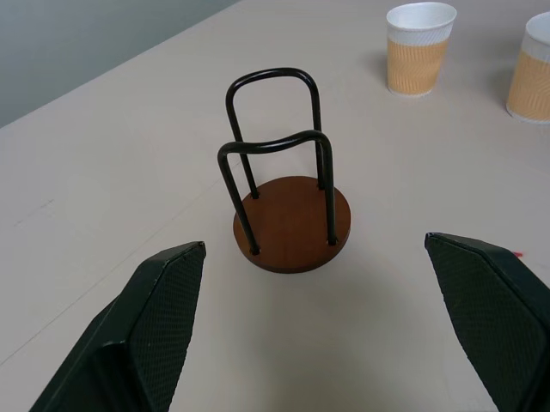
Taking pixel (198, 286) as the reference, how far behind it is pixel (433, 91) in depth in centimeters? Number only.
29.4
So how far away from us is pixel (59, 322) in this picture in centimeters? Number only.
27.0
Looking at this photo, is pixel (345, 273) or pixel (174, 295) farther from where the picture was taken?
pixel (345, 273)
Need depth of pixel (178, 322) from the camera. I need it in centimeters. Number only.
8.0
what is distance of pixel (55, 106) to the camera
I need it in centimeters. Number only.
52.4
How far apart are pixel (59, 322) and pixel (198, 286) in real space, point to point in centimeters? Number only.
23.8
